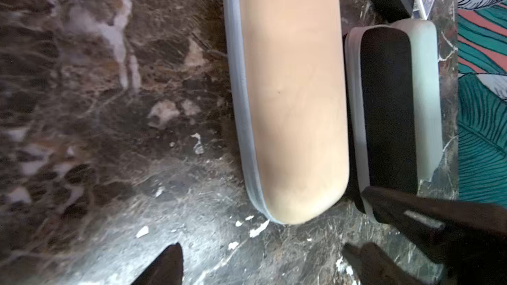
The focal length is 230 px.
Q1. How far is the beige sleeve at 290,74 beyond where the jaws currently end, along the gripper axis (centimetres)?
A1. 6.2 centimetres.

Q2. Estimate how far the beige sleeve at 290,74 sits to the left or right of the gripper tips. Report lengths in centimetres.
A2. 1.2 centimetres to the right.

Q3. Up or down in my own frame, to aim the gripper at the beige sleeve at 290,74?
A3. Up.

